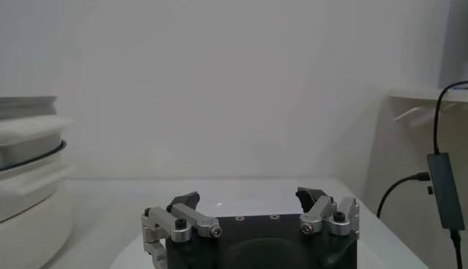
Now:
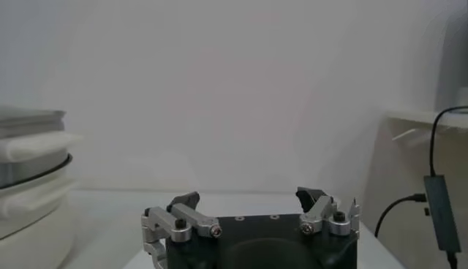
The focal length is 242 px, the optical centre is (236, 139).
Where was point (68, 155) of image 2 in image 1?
[62, 141]
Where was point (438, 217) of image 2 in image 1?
[442, 196]
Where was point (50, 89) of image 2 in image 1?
[43, 77]
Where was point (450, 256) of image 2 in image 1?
[454, 233]
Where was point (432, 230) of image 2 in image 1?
[435, 209]
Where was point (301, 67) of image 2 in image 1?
[300, 47]
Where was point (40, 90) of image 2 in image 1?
[32, 78]
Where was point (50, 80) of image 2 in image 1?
[41, 68]
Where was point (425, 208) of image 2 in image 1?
[429, 187]
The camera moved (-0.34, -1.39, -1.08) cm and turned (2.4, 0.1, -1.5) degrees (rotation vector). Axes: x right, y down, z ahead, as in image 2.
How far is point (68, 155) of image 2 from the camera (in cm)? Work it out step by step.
In image 1: (62, 141)
Lens distortion: small
With the camera's turn undone = (62, 141) rotated by (-2.4, -0.1, 1.5) degrees = (61, 147)
Disparity in y = 147 - 155 = -8 px, too small to triangulate
Estimated depth ~ 38.0 cm
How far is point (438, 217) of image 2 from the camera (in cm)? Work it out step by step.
In image 1: (442, 196)
Lens distortion: small
With the camera's turn undone = (442, 196) rotated by (-2.4, -0.1, 1.5) degrees = (442, 212)
Disparity in y = 212 - 217 = -5 px, too small to triangulate
Estimated depth ~ 39.8 cm
